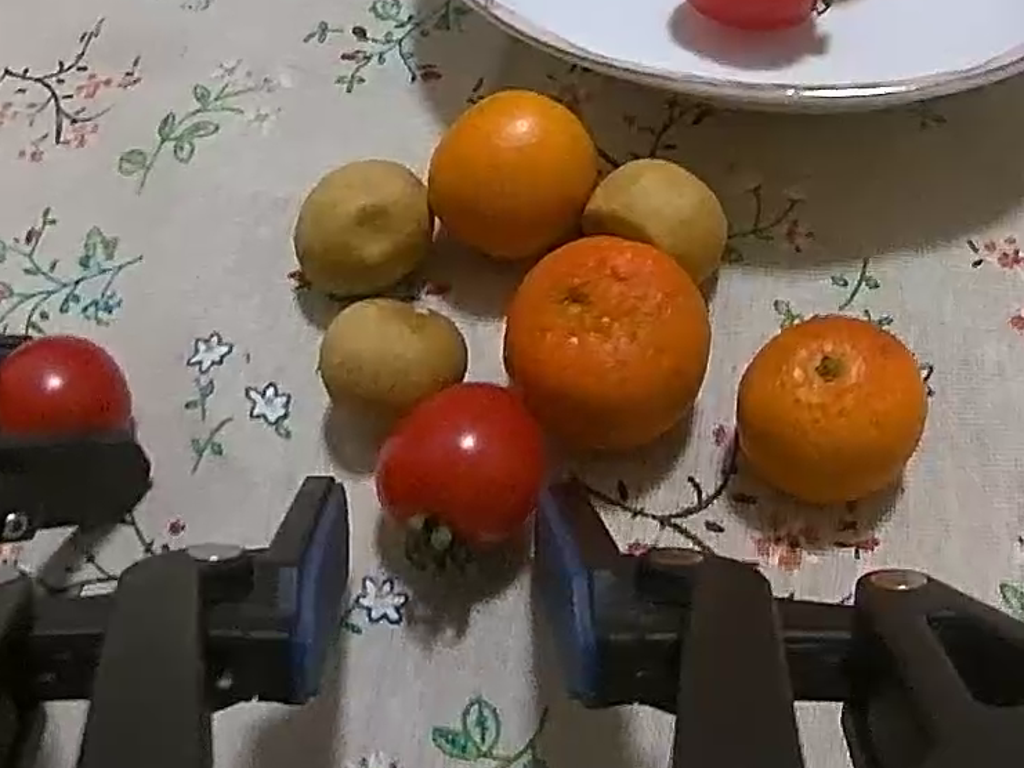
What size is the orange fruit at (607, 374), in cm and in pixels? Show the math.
Actual size ≈ 3.6 cm
Edges: (607, 236), (607, 450)
Apparent size = 450 − 236 = 214 px
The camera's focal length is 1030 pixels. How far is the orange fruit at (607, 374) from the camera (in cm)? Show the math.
Distance = focal length × actual size ÷ apparent size = 1030 × 3.6 ÷ 214 = 17.3 cm
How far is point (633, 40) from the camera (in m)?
0.237
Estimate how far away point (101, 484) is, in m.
0.180
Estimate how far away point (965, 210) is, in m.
0.198
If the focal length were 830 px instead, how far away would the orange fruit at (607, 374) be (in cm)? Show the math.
Distance = focal length × actual size ÷ apparent size = 830 × 3.6 ÷ 214 = 14.0 cm
